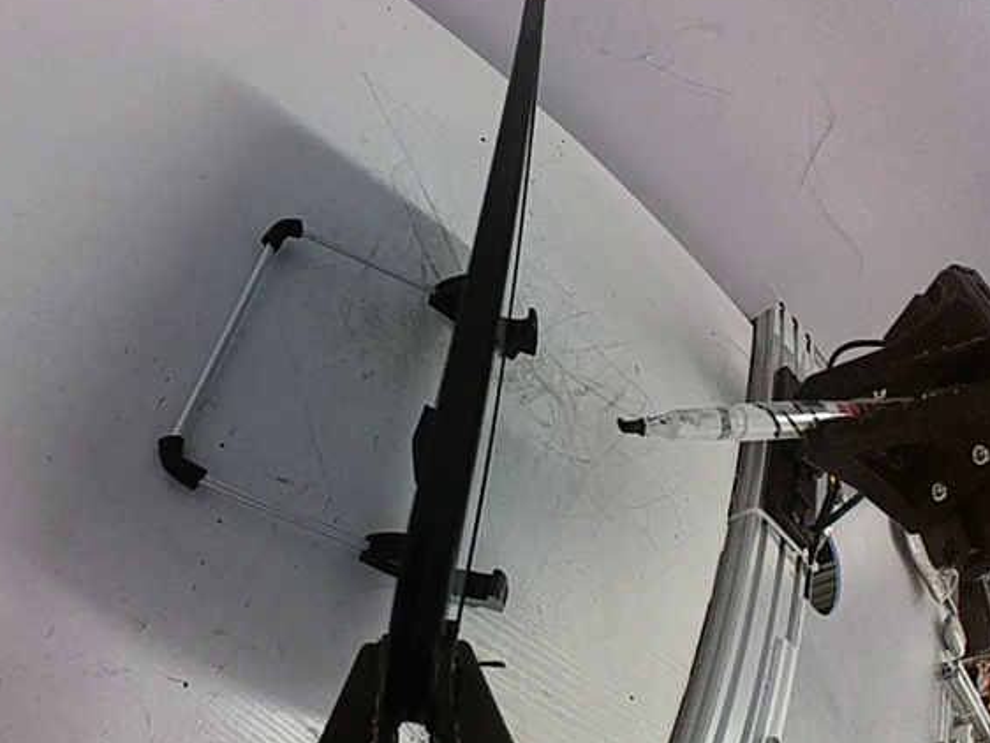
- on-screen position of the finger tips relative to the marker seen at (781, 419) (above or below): below
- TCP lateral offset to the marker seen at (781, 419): 98 millimeters right
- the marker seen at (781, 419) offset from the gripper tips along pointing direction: 59 millimeters
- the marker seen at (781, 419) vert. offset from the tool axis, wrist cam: 10 millimeters up
